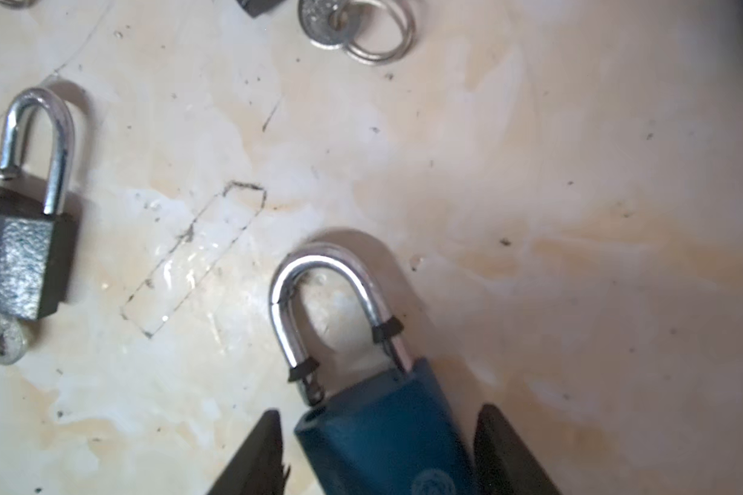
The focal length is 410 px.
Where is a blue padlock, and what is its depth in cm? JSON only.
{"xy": [378, 436], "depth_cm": 9.3}
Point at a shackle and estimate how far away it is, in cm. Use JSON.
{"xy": [317, 254], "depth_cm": 10.4}
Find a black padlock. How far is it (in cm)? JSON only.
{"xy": [15, 234], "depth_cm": 11.1}
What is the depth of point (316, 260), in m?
0.104
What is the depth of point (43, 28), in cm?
11.6
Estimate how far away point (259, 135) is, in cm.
10.8
